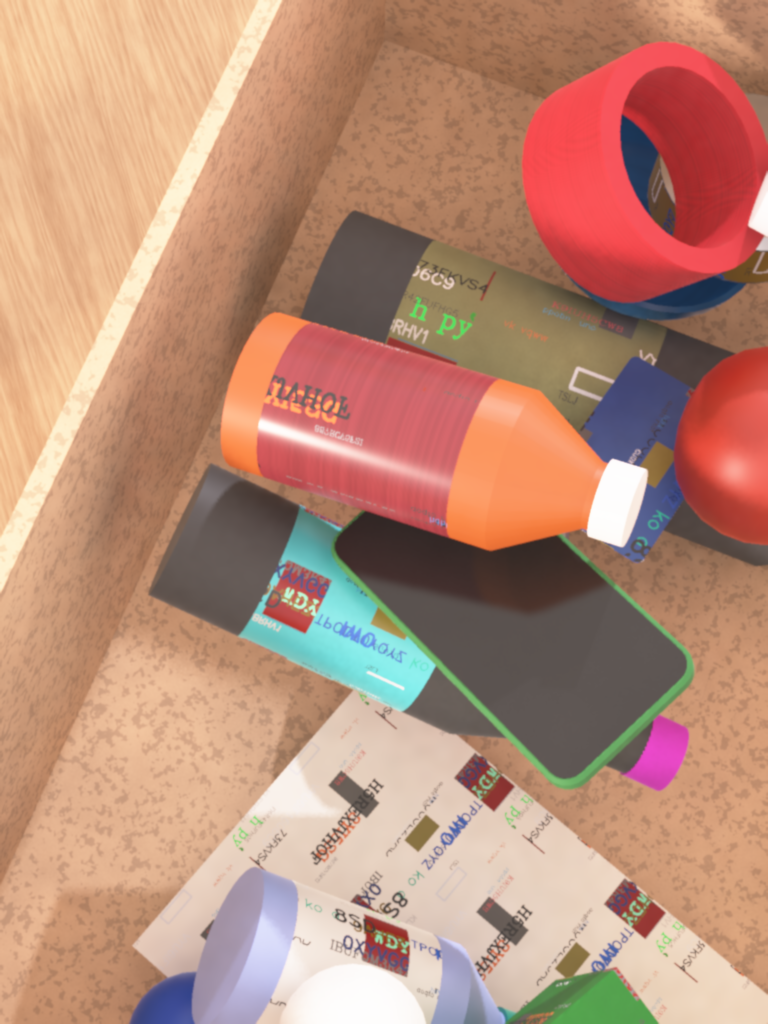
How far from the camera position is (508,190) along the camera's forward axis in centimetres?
95.3

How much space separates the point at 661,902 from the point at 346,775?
15.4 cm

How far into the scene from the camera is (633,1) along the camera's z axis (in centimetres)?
85.8

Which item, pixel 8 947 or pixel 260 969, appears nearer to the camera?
pixel 260 969

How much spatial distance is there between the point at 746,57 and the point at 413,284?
18.8 cm

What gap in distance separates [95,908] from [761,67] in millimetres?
489

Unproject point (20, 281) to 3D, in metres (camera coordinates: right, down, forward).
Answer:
(-0.181, -0.115, 0.938)

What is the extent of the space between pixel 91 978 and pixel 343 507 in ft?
0.808

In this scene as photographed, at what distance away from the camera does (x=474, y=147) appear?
96.0cm

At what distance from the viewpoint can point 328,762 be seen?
850 mm

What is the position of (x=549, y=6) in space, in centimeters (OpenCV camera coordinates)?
(7.8, -23.8, 88.8)

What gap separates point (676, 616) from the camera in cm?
89.3

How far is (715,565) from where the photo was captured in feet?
2.954

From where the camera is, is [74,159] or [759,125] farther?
[74,159]

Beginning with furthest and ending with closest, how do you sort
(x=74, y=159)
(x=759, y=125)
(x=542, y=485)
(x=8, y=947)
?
(x=74, y=159), (x=8, y=947), (x=759, y=125), (x=542, y=485)

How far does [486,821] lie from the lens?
2.768ft

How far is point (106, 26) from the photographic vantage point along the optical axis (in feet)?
3.210
